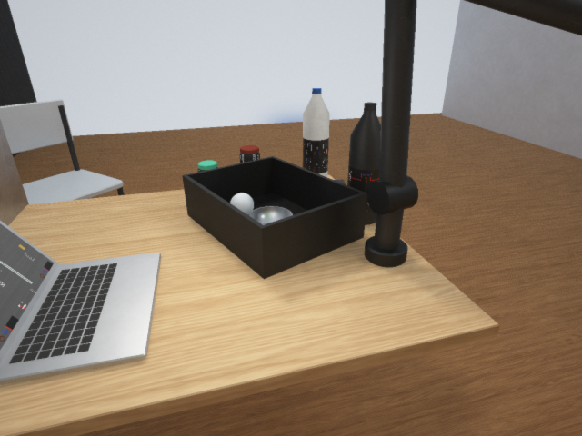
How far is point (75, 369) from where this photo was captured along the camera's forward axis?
565 millimetres

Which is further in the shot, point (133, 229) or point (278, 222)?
point (133, 229)

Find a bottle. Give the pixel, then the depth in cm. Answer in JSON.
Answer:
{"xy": [365, 154], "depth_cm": 92.7}

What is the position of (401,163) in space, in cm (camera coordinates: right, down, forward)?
(22.0, -10.8, 74.5)

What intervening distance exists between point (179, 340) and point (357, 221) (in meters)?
0.489

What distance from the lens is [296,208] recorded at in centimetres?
110.4

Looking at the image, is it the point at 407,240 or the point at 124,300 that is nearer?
the point at 124,300

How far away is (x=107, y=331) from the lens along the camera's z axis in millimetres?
632

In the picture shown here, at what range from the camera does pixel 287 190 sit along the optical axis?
1.149m

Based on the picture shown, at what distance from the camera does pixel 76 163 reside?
212.8 centimetres

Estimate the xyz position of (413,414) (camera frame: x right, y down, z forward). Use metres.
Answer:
(0.407, 0.655, 1.247)

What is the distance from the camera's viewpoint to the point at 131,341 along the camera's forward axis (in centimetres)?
61.0

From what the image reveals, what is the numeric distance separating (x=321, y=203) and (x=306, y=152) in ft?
0.947

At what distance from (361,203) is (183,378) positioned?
54.4cm

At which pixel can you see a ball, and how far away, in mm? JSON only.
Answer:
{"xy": [243, 203], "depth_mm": 939}

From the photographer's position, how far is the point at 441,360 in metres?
1.456

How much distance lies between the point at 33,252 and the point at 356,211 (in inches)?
27.73

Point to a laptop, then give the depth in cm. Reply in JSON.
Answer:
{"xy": [71, 311], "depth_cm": 67.8}

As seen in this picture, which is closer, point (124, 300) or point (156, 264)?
point (124, 300)

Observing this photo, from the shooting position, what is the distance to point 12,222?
1037 millimetres
